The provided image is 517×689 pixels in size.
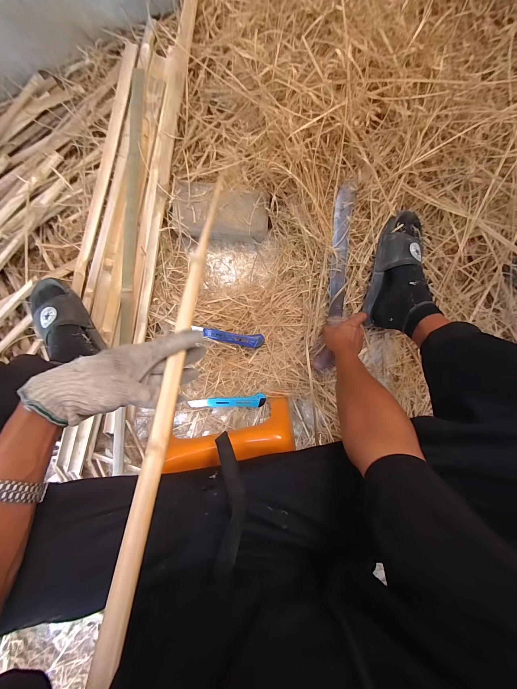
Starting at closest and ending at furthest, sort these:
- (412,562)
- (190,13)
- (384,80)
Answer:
(412,562) → (384,80) → (190,13)

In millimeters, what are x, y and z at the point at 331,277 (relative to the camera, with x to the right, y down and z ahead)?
(164, -151, 633)

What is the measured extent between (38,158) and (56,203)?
0.278 ft

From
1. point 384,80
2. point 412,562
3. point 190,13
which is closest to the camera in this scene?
point 412,562

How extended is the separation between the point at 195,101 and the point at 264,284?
397mm

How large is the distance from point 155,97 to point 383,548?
0.824m

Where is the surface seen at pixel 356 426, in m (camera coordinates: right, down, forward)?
(0.120, 0.100, 0.341)

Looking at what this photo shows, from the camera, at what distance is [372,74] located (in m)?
0.495

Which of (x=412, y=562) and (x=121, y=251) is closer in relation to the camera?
(x=412, y=562)

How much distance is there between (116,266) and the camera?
0.626m

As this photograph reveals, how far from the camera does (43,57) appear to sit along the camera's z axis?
0.541 metres

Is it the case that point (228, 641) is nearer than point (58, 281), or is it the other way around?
point (228, 641)

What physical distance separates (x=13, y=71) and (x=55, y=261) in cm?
34.6

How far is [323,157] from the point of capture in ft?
1.803

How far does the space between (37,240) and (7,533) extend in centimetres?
62.4

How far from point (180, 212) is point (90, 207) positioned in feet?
0.647

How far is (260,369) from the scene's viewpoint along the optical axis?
69.1 centimetres

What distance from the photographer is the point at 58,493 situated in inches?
12.65

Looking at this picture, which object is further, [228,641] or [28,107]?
[28,107]

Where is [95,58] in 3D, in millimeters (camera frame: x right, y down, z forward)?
(-326, -573, 561)

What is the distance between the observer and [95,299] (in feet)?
2.065

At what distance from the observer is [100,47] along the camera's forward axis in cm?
55.5

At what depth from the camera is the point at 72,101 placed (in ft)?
1.860
